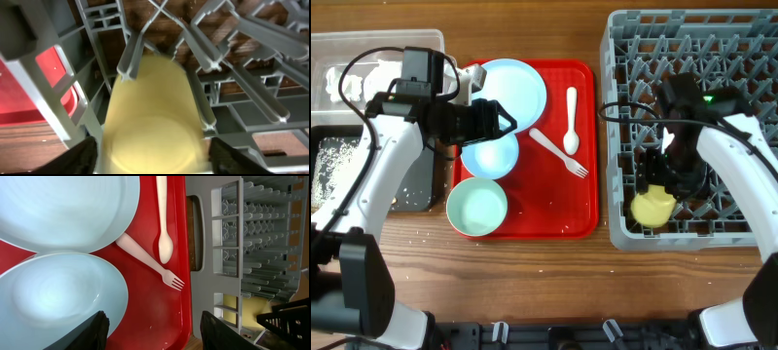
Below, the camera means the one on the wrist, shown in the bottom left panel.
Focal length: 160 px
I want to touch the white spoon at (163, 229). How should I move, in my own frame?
right by 0.5 inches, then up by 0.3 inches, then forward by 7.6 inches
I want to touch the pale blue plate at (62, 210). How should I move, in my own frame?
left by 4.1 inches, then up by 1.9 inches, then forward by 4.5 inches
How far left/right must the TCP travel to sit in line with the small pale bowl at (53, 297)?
left by 4.5 inches
